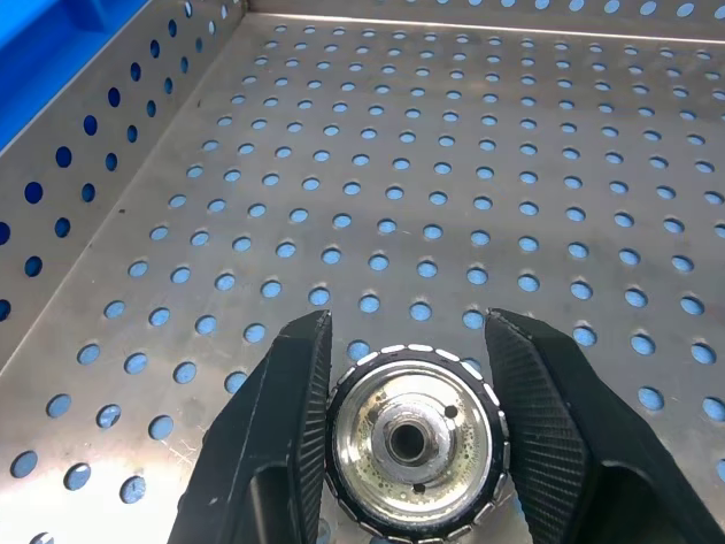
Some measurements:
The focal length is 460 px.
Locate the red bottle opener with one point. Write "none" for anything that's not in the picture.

none

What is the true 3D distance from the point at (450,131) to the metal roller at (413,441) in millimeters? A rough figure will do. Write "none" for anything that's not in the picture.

149 millimetres

